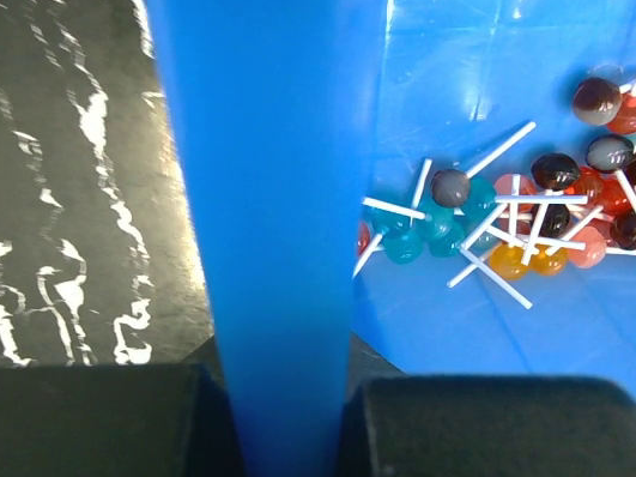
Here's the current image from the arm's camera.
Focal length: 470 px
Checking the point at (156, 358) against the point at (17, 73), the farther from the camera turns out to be the point at (156, 358).
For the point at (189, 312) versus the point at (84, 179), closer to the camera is the point at (84, 179).
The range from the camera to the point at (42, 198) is 25.7 cm.
